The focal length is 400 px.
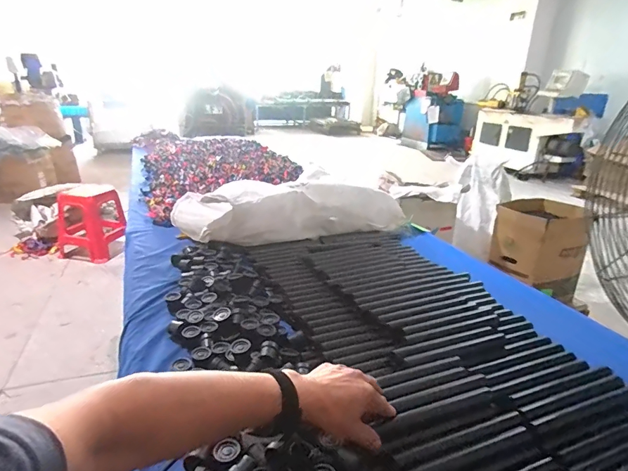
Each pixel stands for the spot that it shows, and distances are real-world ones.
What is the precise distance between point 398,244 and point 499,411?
0.63 meters

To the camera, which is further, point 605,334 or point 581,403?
point 605,334

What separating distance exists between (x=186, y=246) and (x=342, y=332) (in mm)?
641

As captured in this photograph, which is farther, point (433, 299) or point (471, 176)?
point (471, 176)

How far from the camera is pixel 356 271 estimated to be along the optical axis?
101.1cm

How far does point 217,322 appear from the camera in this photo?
31.85 inches

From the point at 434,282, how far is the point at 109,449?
2.678ft

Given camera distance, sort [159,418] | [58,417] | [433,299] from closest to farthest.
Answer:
[58,417] → [159,418] → [433,299]

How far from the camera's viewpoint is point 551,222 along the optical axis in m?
2.03

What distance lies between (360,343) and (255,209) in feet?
2.01

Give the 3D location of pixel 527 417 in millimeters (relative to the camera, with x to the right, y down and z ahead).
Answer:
(326, 279, 625)

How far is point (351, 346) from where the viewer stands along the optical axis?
2.482ft

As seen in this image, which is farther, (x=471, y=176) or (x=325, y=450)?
(x=471, y=176)

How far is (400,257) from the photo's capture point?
1116 millimetres

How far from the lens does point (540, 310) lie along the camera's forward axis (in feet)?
3.13

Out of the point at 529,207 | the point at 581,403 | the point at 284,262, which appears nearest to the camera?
the point at 581,403

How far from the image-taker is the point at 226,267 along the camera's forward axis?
3.553 ft

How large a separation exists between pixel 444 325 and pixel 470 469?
29.5 cm

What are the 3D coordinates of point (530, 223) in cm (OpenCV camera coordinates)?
(110.3, -5.7, 208.9)

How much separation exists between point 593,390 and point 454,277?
406mm

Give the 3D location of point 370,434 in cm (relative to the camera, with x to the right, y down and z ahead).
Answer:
(7.3, 25.7, 51.7)

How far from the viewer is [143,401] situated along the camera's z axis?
337 millimetres

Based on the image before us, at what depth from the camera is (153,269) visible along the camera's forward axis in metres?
1.11
